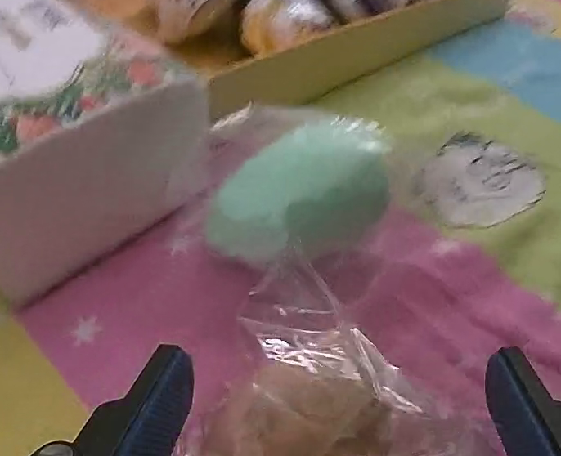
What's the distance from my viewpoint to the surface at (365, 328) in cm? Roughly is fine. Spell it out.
fifteen centimetres
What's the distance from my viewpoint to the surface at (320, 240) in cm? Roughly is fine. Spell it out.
fifteen centimetres
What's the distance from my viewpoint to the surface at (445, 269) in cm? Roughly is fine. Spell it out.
seventeen centimetres
